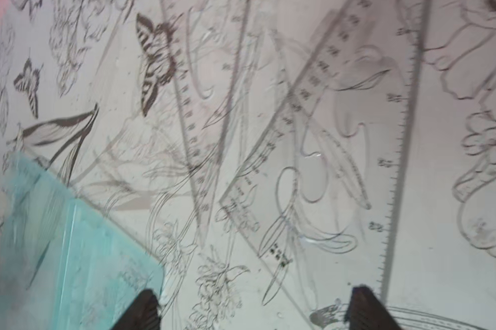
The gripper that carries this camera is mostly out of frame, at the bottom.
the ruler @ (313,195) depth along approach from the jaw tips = 0.10 m.
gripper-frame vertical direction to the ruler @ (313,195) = Down.
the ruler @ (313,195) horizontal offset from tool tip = Right 0.04 m.
